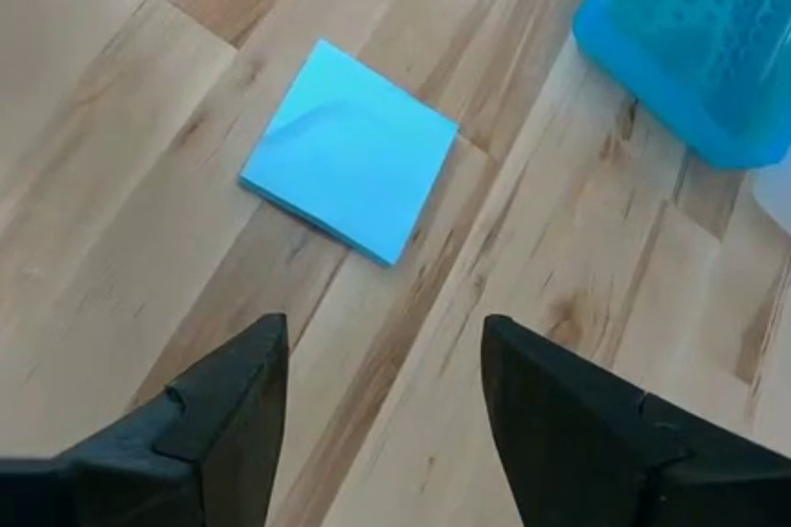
Do you know how wide the blue notepad is? In inches, please. Leave out the unit. 3.0
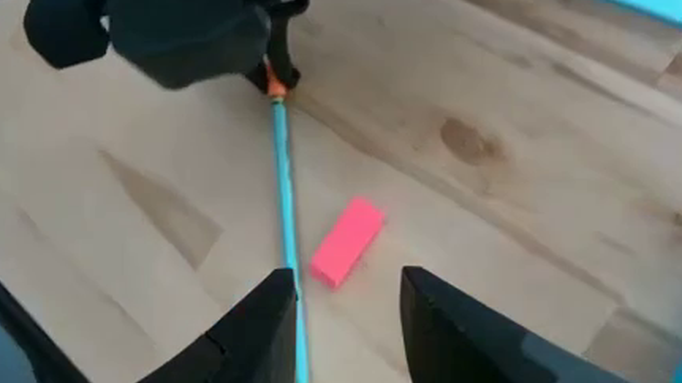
Do you know how wide the small pink eraser is? In inches, please. Leave out the unit. 0.8
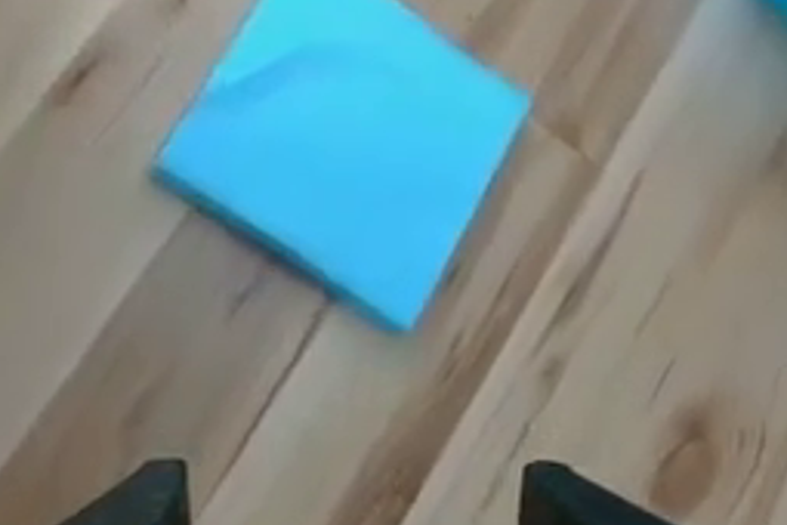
Do you know how wide the notepad is? In inches, please. Leave out the unit. 3.0
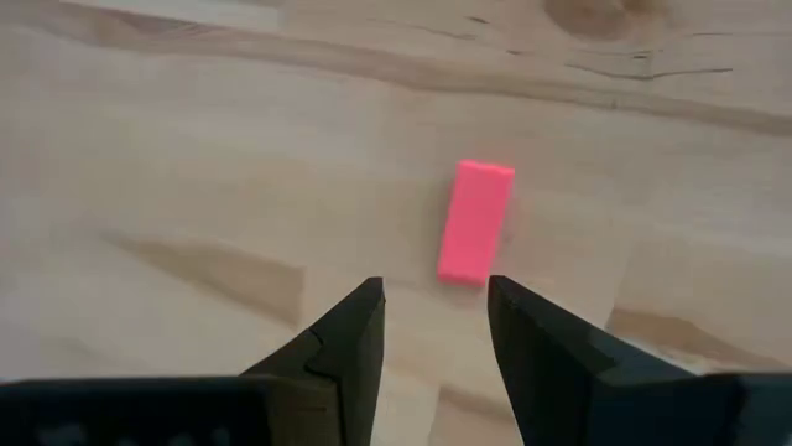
Do you know how wide the small pink-red eraser is? In inches, please. Leave out the unit. 0.8
